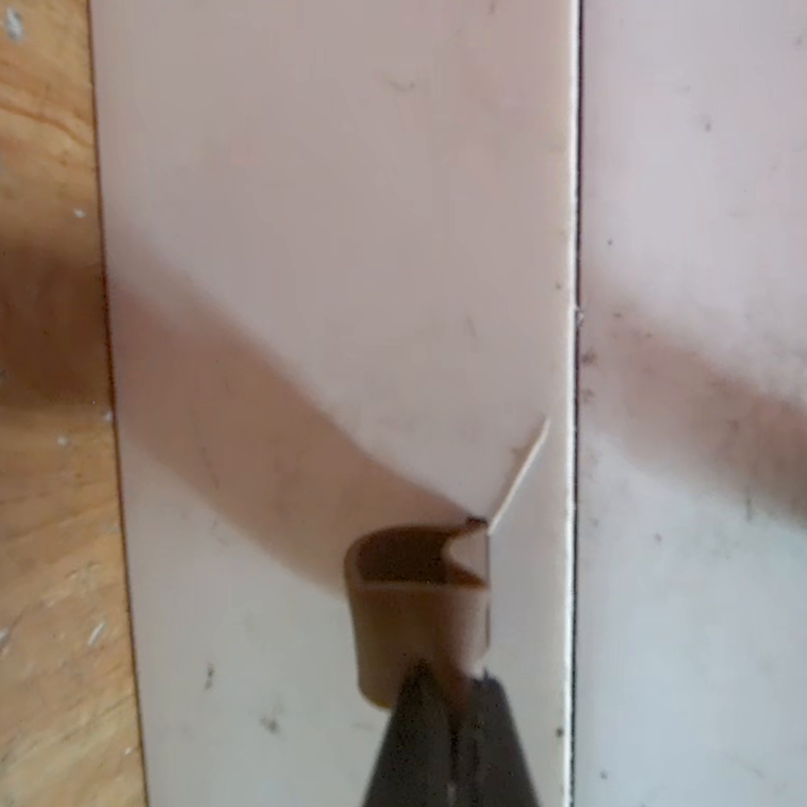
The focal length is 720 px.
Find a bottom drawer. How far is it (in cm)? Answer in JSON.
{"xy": [329, 132], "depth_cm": 10.5}
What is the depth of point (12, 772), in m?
0.100
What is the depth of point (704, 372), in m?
0.110
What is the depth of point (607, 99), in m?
0.107
